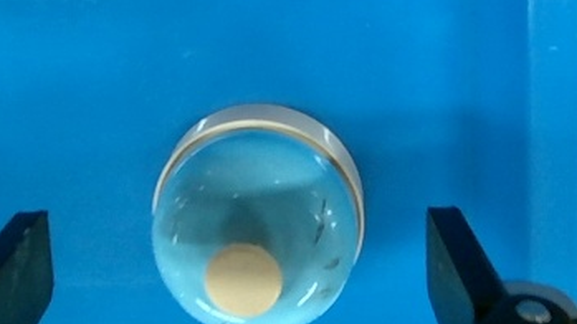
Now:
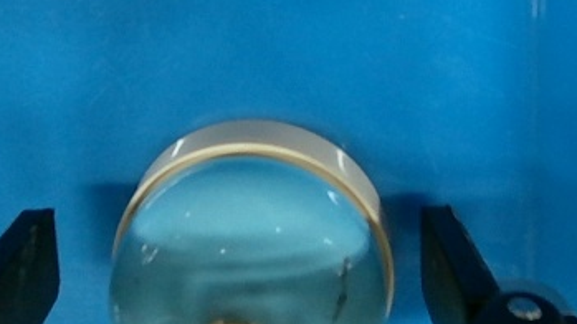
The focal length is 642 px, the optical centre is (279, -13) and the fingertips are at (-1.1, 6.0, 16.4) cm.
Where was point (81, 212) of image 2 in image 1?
[127, 176]
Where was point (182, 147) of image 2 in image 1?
[205, 125]
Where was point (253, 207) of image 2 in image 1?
[258, 166]
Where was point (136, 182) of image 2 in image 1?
[170, 151]
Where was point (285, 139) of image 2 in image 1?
[282, 118]
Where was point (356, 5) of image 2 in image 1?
[331, 15]
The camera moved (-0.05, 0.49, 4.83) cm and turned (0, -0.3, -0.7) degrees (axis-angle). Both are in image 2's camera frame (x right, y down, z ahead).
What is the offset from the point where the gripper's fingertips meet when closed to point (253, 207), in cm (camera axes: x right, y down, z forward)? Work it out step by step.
Match in image 1: (258, 166)
Lens distortion: small
Corrected for the turn = (258, 166) rotated by (0, 0.3, 0.7) degrees = (259, 166)
Parallax in y = 166 - 207 = -41 px
Pixels from centre = 166 - (-13) = 179 px
Depth = (focal length * move down - pixels from centre * move ahead) / parallax = (642 * 0.49 - 179 * 4.83) / (-41) = (314.58 - 864.57) / (-41) = -549.99 / (-41) = 13.4 cm
Right of the camera = (x - centre x) * depth / focal length = (253 - 279) * 13.4 / 642 = -0.5 cm
Down from the camera = (y - centre y) * depth / focal length = (207 - (-13)) * 13.4 / 642 = 4.6 cm
Offset = (right, down, depth) - fingertips = (-0.5, 4.6, 13.4) - (-1.1, 6.0, 16.4) = (0.6, -1.4, -3.0) cm
Between the fingers? maybe
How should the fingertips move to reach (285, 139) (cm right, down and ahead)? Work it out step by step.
Match in image 1: (282, 118)
Lens distortion: small
Corrected for the turn = (282, 118) rotated by (0, 0.3, 0.7) degrees = (284, 118)
Parallax in y = 118 - 139 = -21 px
Pixels from centre = 118 - (-13) = 131 px
Depth = (focal length * move down - pixels from centre * move ahead) / parallax = (642 * 0.49 - 131 * 4.83) / (-21) = (314.58 - 632.73) / (-21) = -318.15 / (-21) = 15.1 cm
Right of the camera = (x - centre x) * depth / focal length = (285 - 279) * 15.1 / 642 = 0.1 cm
Down from the camera = (y - centre y) * depth / focal length = (139 - (-13)) * 15.1 / 642 = 3.6 cm
Offset = (right, down, depth) - fingertips = (0.1, 3.6, 15.1) - (-1.1, 6.0, 16.4) = (1.2, -2.4, -1.3) cm
Between the fingers? no
